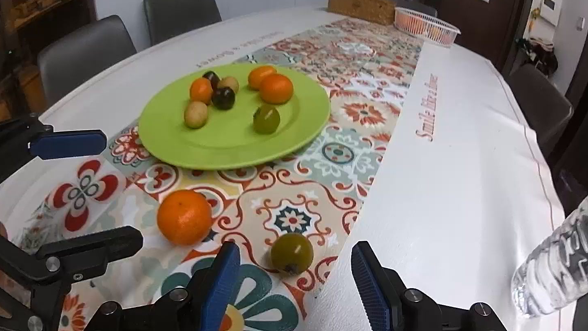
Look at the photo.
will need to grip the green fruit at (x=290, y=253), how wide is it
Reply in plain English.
Best guess: 2.7 cm.
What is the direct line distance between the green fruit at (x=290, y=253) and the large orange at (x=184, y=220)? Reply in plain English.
That's roughly 7.1 cm.
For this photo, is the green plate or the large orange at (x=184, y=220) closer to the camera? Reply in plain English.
The large orange.
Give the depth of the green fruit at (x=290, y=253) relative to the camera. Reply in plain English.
The camera is 14.7 cm from the green fruit at (x=290, y=253).
